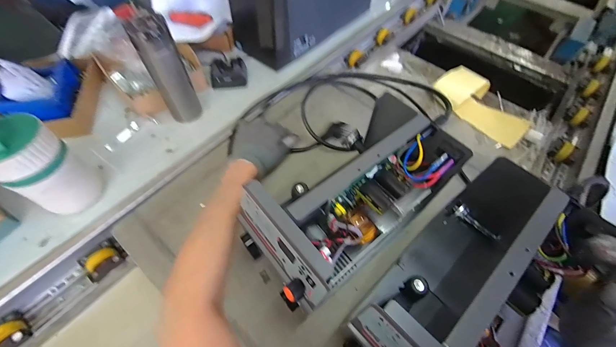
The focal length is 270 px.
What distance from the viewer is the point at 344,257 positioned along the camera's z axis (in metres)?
0.431

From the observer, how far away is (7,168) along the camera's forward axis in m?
0.354

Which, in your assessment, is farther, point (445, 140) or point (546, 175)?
point (546, 175)

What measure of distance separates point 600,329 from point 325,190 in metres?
0.312

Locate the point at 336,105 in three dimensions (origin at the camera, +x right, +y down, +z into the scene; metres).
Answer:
(0.068, -0.161, 0.633)

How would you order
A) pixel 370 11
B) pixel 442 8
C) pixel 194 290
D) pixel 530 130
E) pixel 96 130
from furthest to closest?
1. pixel 442 8
2. pixel 370 11
3. pixel 530 130
4. pixel 96 130
5. pixel 194 290

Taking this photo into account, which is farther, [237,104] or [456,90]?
[456,90]

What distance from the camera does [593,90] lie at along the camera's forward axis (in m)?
0.739

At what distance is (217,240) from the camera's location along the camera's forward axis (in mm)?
348

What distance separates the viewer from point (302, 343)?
382 millimetres

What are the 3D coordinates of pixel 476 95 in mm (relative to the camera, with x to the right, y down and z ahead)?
(488, -226, 779)

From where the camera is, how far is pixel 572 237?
11.96 inches

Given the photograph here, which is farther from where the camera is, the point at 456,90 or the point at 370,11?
the point at 370,11

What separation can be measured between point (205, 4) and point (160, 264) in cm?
68.4

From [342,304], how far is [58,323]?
464 millimetres

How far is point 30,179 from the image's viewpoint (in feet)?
1.263

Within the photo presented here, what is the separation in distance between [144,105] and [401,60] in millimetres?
724

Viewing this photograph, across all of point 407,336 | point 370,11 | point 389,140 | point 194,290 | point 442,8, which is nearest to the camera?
point 407,336

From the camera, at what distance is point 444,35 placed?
108.0 cm

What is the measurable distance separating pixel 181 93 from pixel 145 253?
1.023ft

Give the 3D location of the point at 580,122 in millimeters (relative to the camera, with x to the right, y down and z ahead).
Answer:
(691, -128, 682)

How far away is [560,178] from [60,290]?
1006mm

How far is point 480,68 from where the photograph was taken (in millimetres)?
1038
